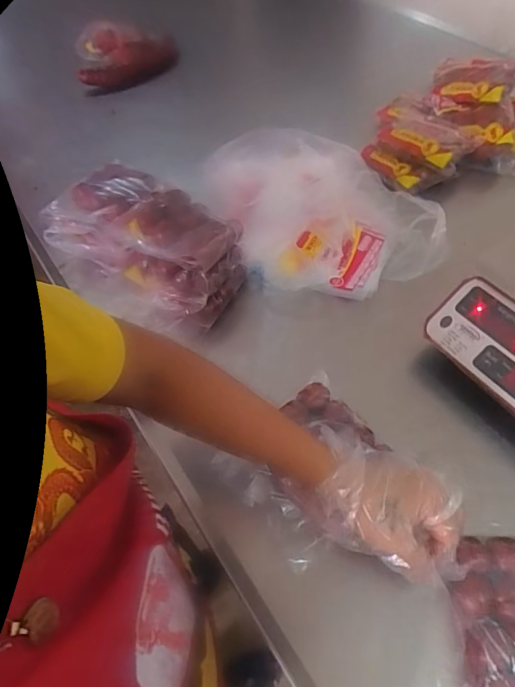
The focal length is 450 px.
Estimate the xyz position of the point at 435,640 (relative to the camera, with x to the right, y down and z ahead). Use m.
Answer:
(0.150, 0.251, 0.380)

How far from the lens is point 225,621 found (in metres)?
1.086

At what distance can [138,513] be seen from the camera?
318 millimetres

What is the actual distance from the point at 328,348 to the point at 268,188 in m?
0.266

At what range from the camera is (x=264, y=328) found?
0.597 m

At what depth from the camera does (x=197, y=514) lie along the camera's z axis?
1.538ft

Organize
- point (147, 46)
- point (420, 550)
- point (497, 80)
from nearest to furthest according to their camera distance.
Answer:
1. point (420, 550)
2. point (497, 80)
3. point (147, 46)

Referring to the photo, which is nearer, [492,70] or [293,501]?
[293,501]

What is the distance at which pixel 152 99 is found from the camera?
0.924 metres

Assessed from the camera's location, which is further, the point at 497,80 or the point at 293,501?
the point at 497,80

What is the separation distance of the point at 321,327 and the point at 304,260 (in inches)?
3.76

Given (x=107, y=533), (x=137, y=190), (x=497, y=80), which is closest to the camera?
(x=107, y=533)

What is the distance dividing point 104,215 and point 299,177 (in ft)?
0.985

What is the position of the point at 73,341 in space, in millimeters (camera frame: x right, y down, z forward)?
(-125, -1, 305)

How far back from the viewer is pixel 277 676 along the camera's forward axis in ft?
3.482

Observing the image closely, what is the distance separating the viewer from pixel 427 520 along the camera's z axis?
35.8 cm

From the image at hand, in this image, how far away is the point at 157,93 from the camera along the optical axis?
93.6cm

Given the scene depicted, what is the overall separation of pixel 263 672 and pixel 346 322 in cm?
91.2

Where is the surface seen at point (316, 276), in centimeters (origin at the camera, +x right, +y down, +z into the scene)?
(8.0, -9.1, 61.2)

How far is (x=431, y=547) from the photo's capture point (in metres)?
0.374

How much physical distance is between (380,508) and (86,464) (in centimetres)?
22.6

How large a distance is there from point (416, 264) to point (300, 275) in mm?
175

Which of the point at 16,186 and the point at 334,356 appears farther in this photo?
the point at 16,186
